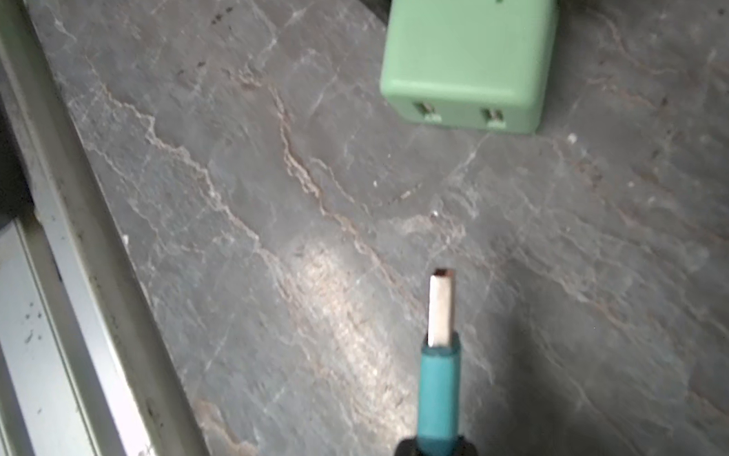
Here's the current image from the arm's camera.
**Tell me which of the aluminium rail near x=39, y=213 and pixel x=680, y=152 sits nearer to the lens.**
pixel x=680, y=152

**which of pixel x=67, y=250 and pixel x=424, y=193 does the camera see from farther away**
pixel x=67, y=250

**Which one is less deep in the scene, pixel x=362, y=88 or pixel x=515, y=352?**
pixel x=515, y=352

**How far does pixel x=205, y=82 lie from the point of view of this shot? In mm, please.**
166 millimeters

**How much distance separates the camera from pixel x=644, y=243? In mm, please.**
108 millimeters

